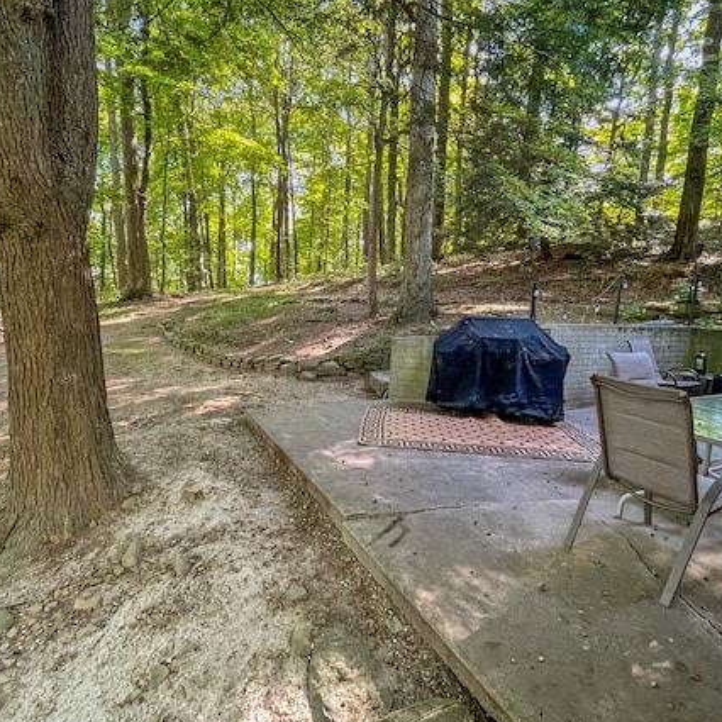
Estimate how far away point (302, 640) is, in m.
1.854
